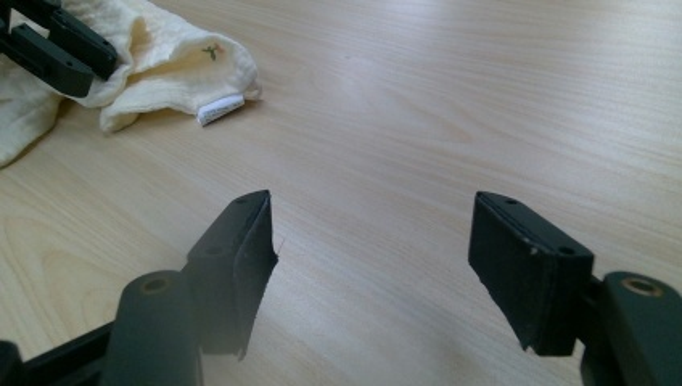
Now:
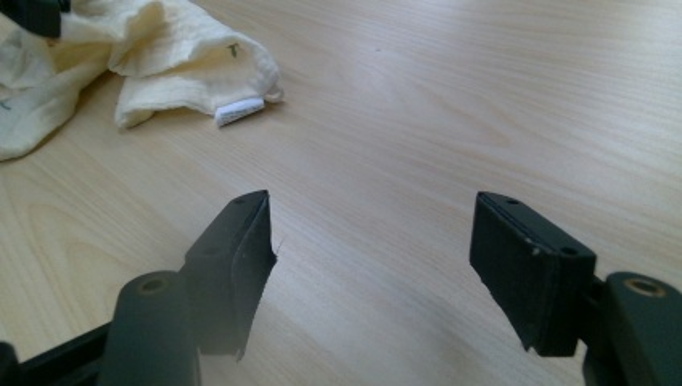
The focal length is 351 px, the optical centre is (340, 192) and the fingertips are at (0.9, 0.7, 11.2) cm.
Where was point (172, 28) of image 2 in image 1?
[153, 34]
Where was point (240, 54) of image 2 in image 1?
[219, 56]
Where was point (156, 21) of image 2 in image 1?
[138, 32]
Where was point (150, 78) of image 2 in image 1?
[132, 81]
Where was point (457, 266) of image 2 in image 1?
[443, 265]
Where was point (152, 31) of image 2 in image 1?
[133, 40]
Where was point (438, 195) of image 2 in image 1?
[418, 195]
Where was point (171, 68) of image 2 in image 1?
[152, 69]
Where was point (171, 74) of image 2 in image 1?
[153, 77]
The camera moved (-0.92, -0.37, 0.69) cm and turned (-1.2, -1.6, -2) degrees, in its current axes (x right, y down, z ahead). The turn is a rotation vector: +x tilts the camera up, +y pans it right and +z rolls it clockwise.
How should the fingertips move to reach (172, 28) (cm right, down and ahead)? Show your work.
In image 1: (153, 34)
Lens distortion: small
Without the rotation = (153, 34) rotated by (1.2, 1.6, 2) degrees = (169, 21)
Parallax in y = 21 - 28 = -7 px, too small to triangulate
Estimated depth ≈ 22.8 cm
Right of the camera ≈ -11.0 cm
Down from the camera ≈ -10.8 cm
Offset = (right, down, depth) - fingertips = (-11.0, -10.8, 22.8) - (0.9, 0.7, 11.2) = (-11.9, -11.5, 11.6) cm
If I closed now, would that point be between the fingertips? no
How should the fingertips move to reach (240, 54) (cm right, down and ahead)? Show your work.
In image 1: (219, 56)
Lens distortion: small
Without the rotation = (219, 56) rotated by (1.2, 1.6, 2) degrees = (234, 45)
Parallax in y = 45 - 54 = -9 px, too small to triangulate
Estimated depth ≈ 21.1 cm
Right of the camera = (x - centre x) · depth / focal length = (240 - 340) · 21.1 / 351 = -6.0 cm
Down from the camera = (y - centre y) · depth / focal length = (54 - 192) · 21.1 / 351 = -8.3 cm
Offset = (right, down, depth) - fingertips = (-6.0, -8.3, 21.1) - (0.9, 0.7, 11.2) = (-6.9, -9.0, 9.9) cm
If I closed now, would that point be between the fingertips? no
